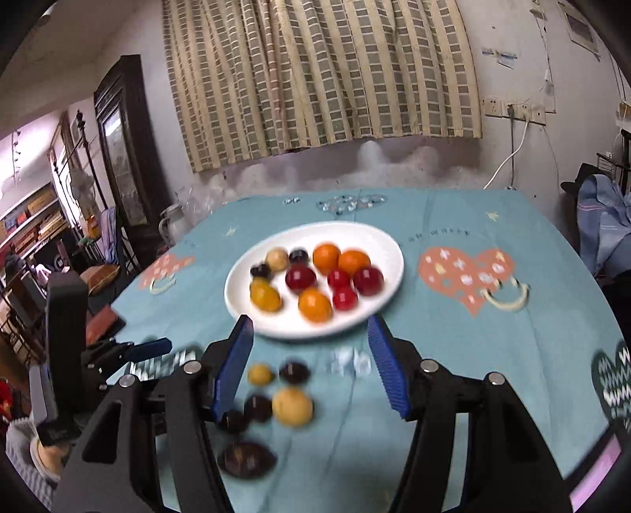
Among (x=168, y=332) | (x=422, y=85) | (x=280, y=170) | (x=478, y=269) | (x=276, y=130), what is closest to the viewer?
(x=478, y=269)

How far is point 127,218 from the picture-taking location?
148.5 cm

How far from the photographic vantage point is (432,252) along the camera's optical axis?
13.64 inches

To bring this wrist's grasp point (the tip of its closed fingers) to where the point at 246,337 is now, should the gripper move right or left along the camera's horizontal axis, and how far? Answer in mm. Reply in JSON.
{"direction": "left", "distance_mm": 31}

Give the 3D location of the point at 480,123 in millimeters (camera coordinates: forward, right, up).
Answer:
(628, 614, 493)

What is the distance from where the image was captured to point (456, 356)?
0.199 meters

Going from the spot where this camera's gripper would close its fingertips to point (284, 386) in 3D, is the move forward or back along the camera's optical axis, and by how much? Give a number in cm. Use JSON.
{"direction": "forward", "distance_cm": 9.4}

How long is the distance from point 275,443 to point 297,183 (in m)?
1.152

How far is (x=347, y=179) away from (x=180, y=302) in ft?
3.073

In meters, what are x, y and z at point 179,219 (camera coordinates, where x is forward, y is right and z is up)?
(0.989, -0.612, 0.179)

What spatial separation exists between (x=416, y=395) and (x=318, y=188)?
3.849 feet

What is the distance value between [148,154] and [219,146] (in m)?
0.605

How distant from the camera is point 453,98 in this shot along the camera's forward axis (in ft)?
2.105

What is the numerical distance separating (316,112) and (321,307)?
81.6 centimetres

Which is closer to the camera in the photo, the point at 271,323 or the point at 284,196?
the point at 271,323

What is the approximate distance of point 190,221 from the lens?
107.1 centimetres

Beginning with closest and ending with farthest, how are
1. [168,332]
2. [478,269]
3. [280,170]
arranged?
1. [478,269]
2. [168,332]
3. [280,170]

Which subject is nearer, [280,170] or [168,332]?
[168,332]

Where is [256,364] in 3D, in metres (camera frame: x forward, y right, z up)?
(0.254, -0.064, -0.121)

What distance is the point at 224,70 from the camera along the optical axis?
0.899 metres

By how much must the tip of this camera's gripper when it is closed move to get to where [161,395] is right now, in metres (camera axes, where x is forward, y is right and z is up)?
(-0.070, -0.051, -0.009)

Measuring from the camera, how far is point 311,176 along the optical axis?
44.86 inches

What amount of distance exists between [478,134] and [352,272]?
805 millimetres

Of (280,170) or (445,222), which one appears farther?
(280,170)

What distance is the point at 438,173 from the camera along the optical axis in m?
0.925

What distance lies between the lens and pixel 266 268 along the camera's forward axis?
36.5cm

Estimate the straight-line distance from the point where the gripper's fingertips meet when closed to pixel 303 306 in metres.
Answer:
0.146
